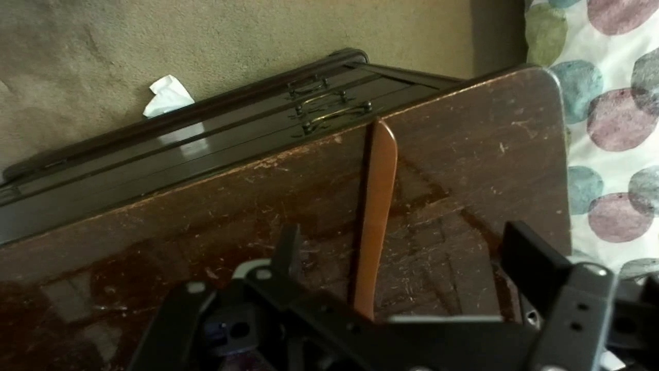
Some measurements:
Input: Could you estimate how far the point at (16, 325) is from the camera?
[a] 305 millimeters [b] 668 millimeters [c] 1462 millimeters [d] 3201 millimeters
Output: a
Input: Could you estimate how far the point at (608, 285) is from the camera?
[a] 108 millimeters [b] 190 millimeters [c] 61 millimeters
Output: a
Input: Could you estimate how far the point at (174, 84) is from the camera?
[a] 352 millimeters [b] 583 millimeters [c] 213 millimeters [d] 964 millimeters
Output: d
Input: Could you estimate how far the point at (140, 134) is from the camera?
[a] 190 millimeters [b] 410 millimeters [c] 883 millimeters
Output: c
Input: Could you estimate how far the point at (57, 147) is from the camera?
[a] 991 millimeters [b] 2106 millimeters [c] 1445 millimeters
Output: a
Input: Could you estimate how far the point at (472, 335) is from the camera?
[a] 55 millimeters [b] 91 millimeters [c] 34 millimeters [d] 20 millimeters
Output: b
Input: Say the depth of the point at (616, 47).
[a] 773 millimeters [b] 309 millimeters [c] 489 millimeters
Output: a
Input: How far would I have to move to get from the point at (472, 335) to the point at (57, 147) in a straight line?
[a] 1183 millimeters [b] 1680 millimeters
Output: a
